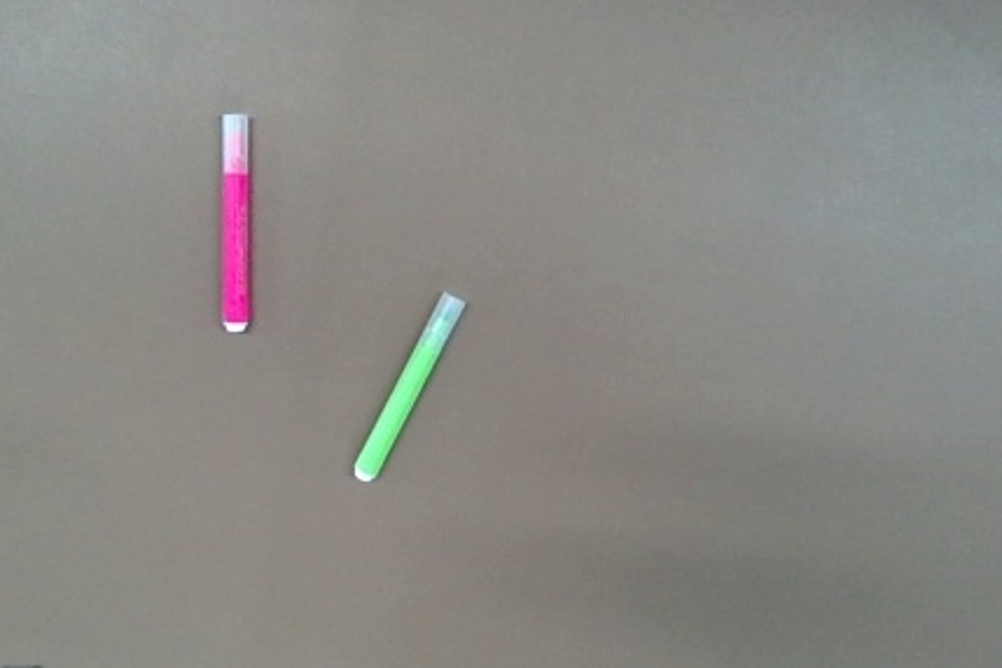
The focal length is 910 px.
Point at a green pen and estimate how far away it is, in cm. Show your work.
Pixel: (447, 316)
Edges: (360, 480), (455, 297)
Size in the image = sqrt((455 - 360)**2 + (480 - 297)**2) = 206 px
Physical size ~ 13.3 cm
Depth = focal length * physical size / size in the image = 910 * 13.3 / 206 = 58.8 cm
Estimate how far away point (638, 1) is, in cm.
52.7
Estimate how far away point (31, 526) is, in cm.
61.1
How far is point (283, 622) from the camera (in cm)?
61.9
